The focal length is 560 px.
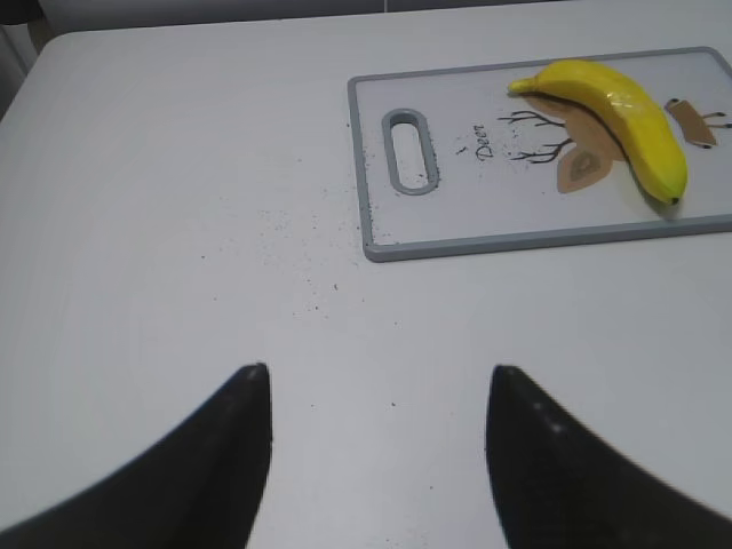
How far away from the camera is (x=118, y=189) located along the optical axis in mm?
490

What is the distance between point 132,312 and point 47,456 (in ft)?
0.347

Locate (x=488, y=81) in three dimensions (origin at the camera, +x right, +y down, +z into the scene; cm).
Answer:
(11.5, -16.9, 53.9)

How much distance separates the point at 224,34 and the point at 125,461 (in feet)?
1.582

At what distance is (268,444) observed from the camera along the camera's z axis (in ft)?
0.382

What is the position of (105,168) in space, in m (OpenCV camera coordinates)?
(-0.236, -0.081, 0.509)

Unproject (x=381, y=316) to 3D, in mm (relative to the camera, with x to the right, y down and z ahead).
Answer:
(9, 40, 389)

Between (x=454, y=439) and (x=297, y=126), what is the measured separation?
12.77 inches

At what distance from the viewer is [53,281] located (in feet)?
1.408

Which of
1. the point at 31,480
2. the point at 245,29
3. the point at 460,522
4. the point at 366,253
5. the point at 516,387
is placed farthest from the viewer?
the point at 245,29

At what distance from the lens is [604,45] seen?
56.6cm

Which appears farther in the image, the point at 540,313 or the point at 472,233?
the point at 472,233

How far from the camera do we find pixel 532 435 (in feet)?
0.300

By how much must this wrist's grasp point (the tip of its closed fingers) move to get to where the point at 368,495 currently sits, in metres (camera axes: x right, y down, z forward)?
(-0.002, 0.100, 0.195)

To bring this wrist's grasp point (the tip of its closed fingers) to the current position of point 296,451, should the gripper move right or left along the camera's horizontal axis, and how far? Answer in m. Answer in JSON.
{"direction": "left", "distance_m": 0.045}

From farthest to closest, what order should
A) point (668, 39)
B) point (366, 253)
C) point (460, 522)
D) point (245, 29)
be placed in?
point (245, 29)
point (668, 39)
point (366, 253)
point (460, 522)

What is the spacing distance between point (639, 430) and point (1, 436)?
1.267 feet

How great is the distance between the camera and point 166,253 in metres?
0.439

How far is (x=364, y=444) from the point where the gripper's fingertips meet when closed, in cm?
22.7

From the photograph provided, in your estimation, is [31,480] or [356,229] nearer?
[31,480]

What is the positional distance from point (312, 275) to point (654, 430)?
0.241 meters

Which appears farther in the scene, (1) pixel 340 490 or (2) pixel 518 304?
(2) pixel 518 304

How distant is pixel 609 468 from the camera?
0.080m

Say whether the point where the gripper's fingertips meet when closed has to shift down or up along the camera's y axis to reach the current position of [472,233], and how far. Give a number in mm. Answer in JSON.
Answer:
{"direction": "up", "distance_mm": 51}

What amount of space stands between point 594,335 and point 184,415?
0.875ft

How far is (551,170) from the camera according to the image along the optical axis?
0.457 m

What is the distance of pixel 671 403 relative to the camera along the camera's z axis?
0.335m
